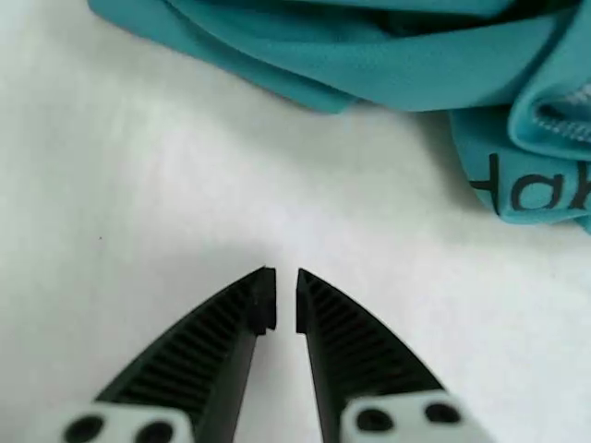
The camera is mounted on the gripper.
In this image, is the spot at pixel [314, 115] over 0.07 metres away from the camera? yes
Determine the distance from the spot at pixel [110, 421] to the spot at pixel [355, 317]. Measure in metres. Digits only. 0.062
Depth of the spot at pixel [368, 344] from the viewer in metres? Digits only. 0.098
What's the front-to-back distance from the spot at pixel [355, 317] to the spot at pixel [85, 374], relative to the camera in metres? Digits only. 0.054
hey which is further back, the spot at pixel [355, 377] or the spot at pixel [464, 50] spot at pixel [464, 50]
Using depth, how far is the spot at pixel [85, 374] from the spot at pixel [368, 344] in metres? Digits only. 0.124
The spot at pixel [110, 421]: more than 0.05 metres from the lens or not? yes
